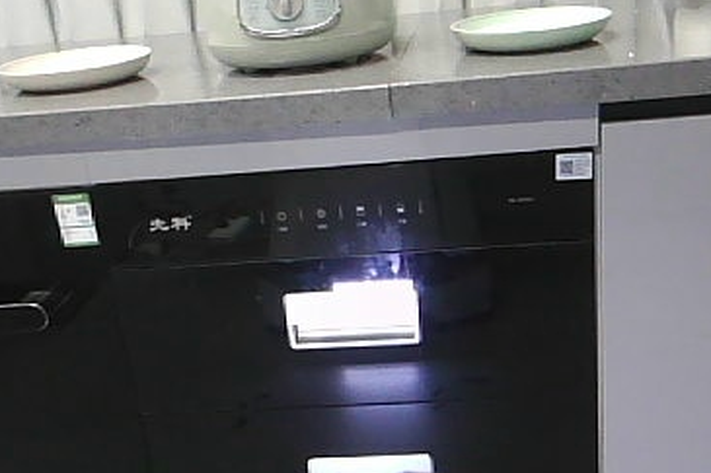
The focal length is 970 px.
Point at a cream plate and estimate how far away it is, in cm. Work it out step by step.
Location: (579, 22)
Edges: (459, 36), (606, 21)
Apparent span = √((606 − 459)² + (36 − 21)²) = 148 px
Actual span ≈ 16.9 cm
Depth = focal length × actual span / apparent span = 970 × 16.9 / 148 = 110.8 cm
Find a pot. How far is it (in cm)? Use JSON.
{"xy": [306, 8], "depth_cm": 110.5}
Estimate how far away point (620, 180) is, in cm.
106.7
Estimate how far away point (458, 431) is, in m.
1.26
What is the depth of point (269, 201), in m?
1.14
